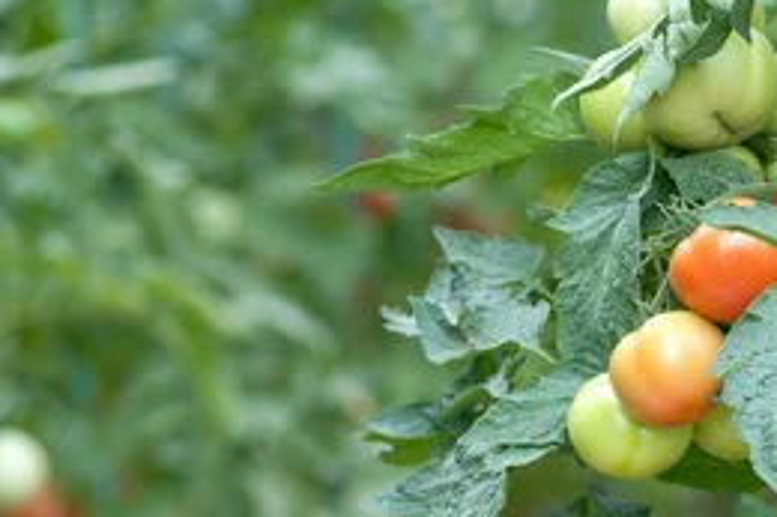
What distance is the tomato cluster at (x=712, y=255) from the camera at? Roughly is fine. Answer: 1.6 m
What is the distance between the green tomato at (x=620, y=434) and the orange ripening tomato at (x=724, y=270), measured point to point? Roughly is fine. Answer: 0.1 m
